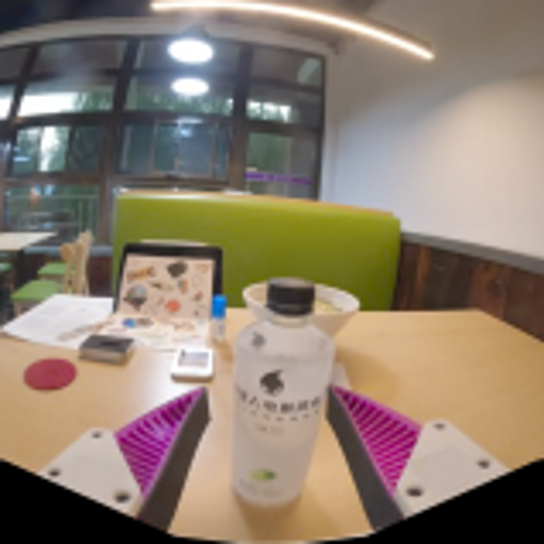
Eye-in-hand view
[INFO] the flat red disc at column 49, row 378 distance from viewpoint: 0.31 m.
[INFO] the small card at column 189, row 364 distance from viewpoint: 0.42 m.
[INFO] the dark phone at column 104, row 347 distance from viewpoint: 0.41 m.
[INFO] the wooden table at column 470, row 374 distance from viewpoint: 0.43 m.
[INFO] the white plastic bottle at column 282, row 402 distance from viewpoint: 0.16 m.
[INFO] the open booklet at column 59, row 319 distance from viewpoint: 0.51 m.
